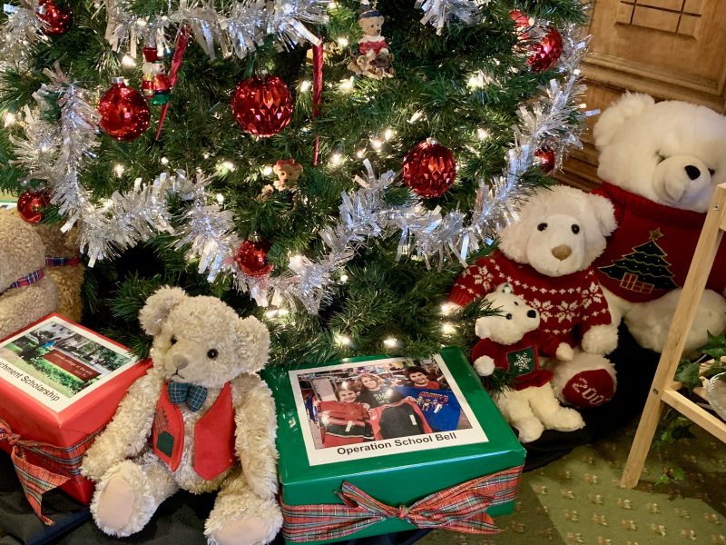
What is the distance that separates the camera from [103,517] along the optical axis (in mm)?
936

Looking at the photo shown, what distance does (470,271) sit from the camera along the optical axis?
1326 millimetres

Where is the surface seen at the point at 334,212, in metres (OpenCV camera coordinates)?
(-0.05, -0.11, 1.11)

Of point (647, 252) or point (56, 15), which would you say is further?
point (647, 252)

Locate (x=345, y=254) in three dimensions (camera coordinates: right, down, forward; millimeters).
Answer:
(-29, -29, 1051)

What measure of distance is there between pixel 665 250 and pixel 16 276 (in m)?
1.30

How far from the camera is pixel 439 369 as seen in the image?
1134mm

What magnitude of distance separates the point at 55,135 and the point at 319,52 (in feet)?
1.42

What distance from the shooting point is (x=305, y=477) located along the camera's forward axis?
0.92 meters

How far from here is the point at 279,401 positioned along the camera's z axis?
1045 mm

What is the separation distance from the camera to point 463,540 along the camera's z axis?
1.16 metres

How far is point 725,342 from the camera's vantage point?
1.17 metres

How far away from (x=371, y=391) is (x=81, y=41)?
705mm

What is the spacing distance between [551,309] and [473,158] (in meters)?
0.39

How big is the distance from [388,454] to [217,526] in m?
0.27

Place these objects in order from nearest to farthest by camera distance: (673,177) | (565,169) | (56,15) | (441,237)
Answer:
1. (56,15)
2. (441,237)
3. (673,177)
4. (565,169)

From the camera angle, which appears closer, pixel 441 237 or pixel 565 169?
pixel 441 237

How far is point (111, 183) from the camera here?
3.43 feet

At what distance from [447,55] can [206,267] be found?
0.51m

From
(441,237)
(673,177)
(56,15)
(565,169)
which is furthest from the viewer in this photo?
(565,169)

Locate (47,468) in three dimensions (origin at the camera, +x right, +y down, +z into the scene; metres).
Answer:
(-0.49, 0.31, 1.00)

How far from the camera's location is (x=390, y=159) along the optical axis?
3.79ft

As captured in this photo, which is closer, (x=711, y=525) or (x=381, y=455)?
(x=381, y=455)
